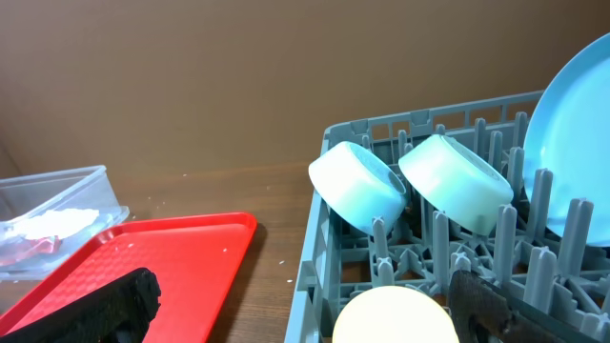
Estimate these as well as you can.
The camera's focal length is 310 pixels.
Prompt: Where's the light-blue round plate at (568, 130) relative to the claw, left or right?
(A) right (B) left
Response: A

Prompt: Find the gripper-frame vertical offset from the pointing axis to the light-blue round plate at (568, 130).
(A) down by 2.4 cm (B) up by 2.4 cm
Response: A

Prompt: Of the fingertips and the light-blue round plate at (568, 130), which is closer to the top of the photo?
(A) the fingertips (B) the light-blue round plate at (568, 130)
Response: B

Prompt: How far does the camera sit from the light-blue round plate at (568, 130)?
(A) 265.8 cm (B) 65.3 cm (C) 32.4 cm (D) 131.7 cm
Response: C

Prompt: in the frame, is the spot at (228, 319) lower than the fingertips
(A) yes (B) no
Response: A

